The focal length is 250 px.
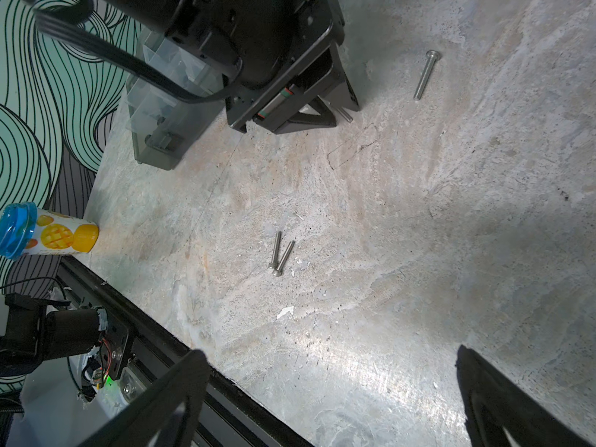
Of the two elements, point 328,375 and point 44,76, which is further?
point 44,76

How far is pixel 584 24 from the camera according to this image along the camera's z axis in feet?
0.48

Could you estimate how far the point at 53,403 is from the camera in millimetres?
514

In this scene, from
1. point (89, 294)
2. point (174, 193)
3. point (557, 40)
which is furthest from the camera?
point (89, 294)

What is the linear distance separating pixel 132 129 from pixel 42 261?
0.44 m

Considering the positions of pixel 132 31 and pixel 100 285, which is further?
pixel 132 31

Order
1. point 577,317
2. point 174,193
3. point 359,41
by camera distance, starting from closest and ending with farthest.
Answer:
point 577,317 → point 359,41 → point 174,193

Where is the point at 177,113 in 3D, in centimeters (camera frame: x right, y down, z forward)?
(-16.2, -14.1, 36.3)

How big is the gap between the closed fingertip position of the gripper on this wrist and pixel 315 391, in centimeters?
14.6

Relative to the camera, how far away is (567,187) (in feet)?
0.46

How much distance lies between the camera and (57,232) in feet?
1.67

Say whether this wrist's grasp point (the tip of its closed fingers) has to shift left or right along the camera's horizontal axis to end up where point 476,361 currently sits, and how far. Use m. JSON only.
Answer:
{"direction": "right", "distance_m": 0.051}

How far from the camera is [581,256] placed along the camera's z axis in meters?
0.13

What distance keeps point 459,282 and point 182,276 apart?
0.33m

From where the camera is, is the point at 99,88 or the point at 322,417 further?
the point at 99,88

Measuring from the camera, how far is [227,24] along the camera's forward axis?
0.460ft

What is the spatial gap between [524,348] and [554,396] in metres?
0.03

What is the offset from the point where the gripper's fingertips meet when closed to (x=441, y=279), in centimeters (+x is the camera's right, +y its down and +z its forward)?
(9.3, -1.2, 7.7)

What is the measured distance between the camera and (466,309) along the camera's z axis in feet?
0.52

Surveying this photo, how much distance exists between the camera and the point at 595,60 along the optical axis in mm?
140

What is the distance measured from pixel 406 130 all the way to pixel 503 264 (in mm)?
122

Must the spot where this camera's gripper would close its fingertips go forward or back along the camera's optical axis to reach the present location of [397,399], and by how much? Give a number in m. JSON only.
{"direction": "forward", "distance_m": 0.081}

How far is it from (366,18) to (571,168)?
22.6 cm

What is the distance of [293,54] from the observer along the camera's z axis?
15.9 centimetres

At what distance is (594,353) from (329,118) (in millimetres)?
244

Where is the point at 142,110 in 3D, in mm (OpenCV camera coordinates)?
(-230, -158, 403)

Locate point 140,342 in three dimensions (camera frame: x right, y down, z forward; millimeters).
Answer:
(-220, 158, 385)
